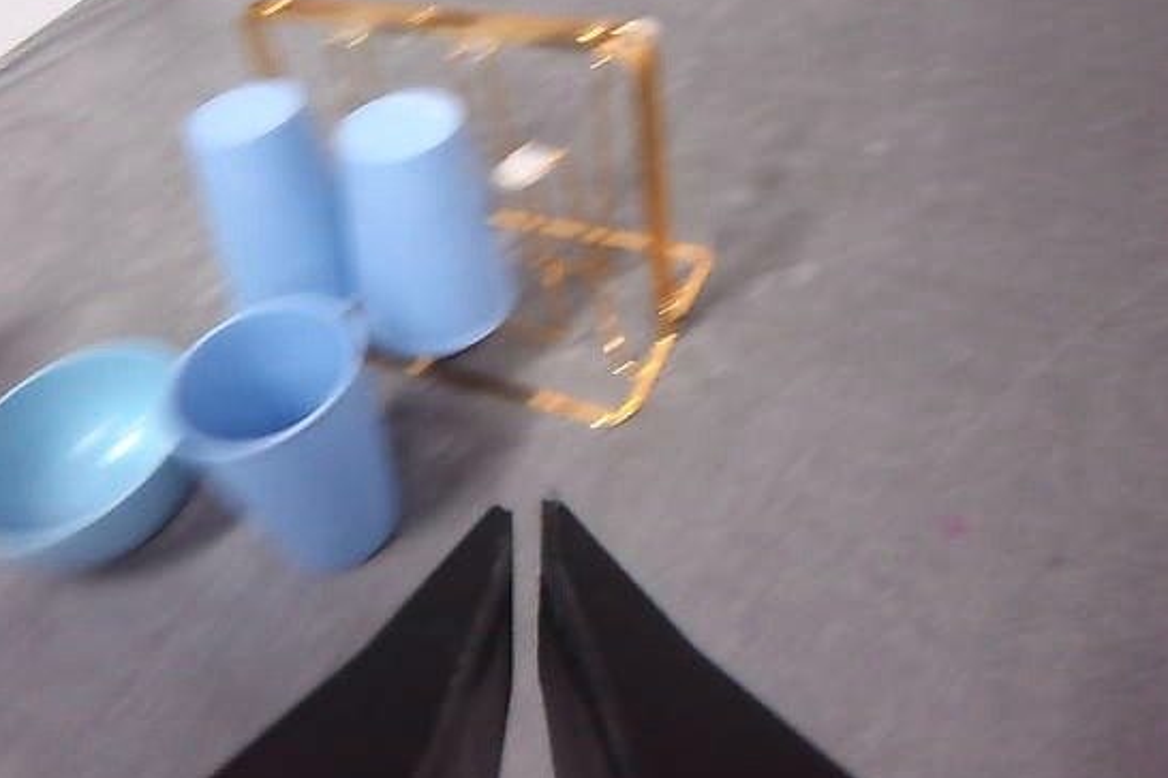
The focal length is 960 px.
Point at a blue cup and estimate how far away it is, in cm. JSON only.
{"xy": [270, 396], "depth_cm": 43.0}
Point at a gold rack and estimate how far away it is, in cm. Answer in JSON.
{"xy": [621, 48], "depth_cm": 39.8}
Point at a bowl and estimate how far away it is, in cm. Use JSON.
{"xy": [65, 479], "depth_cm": 50.2}
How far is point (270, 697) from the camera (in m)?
0.409
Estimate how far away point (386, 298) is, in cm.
46.4
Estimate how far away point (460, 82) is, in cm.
73.9
